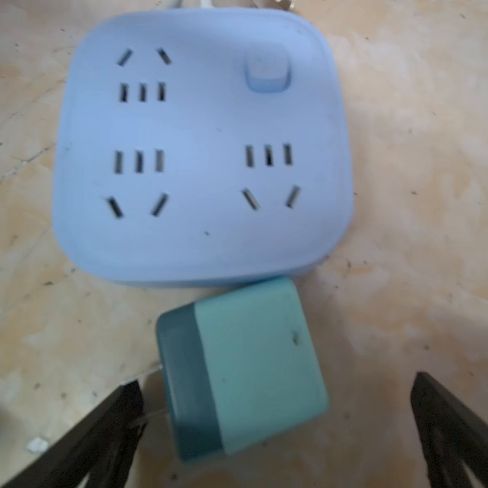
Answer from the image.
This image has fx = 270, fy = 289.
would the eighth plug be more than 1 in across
yes
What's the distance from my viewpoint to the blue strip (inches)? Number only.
3.6
